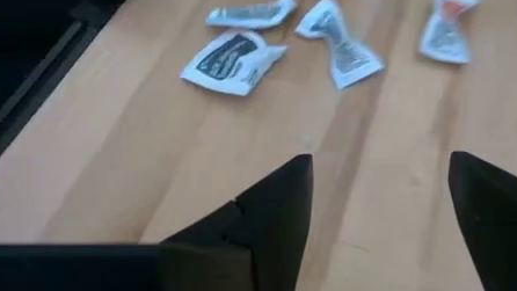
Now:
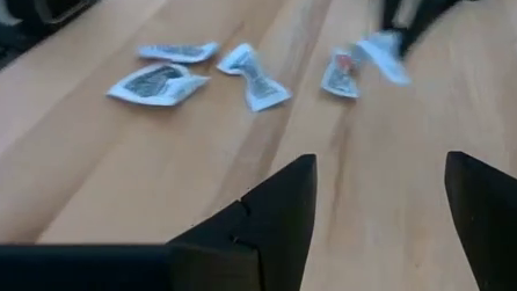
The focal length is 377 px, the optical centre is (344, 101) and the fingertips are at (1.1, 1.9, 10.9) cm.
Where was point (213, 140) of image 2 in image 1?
[294, 131]
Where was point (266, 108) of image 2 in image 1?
[353, 84]
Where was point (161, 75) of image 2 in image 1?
[233, 52]
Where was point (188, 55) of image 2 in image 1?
[263, 17]
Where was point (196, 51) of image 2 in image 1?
[272, 11]
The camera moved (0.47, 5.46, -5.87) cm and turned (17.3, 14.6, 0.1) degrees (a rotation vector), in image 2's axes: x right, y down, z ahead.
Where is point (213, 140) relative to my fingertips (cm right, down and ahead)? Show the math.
In image 1: (294, 131)
Lens distortion: small
Without the rotation = (294, 131) rotated by (-17.3, -14.6, -0.1) degrees = (182, 260)
Parallax in y = 260 − 140 = 120 px
Pixels from centre = 260 − 101 = 159 px
Depth = (focal length × move down − pixels from centre × move ahead) ÷ parallax = (377 × 5.46 − 159 × (-5.87)) ÷ 120 = (2058.42 − (-933.33)) ÷ 120 = 2991.75 ÷ 120 = 24.9 cm
Right of the camera = (x − centre x) × depth ÷ focal length = (213 − 344) × 24.9 ÷ 377 = -8.7 cm
Down from the camera = (y − centre y) × depth ÷ focal length = (140 − 101) × 24.9 ÷ 377 = 2.6 cm
From the fingertips = (right, down, depth) − fingertips = (-8.7, 2.6, 24.9) − (1.1, 1.9, 10.9) = (-9.8, 0.7, 14.0) cm
Would the fingertips close on that exact spot? no
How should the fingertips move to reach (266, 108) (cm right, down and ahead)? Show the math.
In image 1: (353, 84)
Lens distortion: small
Without the rotation = (353, 84) rotated by (-17.3, -14.6, -0.1) degrees = (253, 202)
Parallax in y = 202 − 108 = 94 px
Pixels from centre = 202 − 101 = 101 px
Depth = (focal length × move down − pixels from centre × move ahead) ÷ parallax = (377 × 5.46 − 101 × (-5.87)) ÷ 94 = (2058.42 − (-592.87)) ÷ 94 = 2651.29 ÷ 94 = 28.2 cm
Right of the camera = (x − centre x) × depth ÷ focal length = (266 − 344) × 28.2 ÷ 377 = -5.8 cm
Down from the camera = (y − centre y) × depth ÷ focal length = (108 − 101) × 28.2 ÷ 377 = 0.5 cm
From the fingertips = (right, down, depth) − fingertips = (-5.8, 0.5, 28.2) − (1.1, 1.9, 10.9) = (-6.9, -1.4, 17.3) cm
Would the fingertips close on that exact spot? no
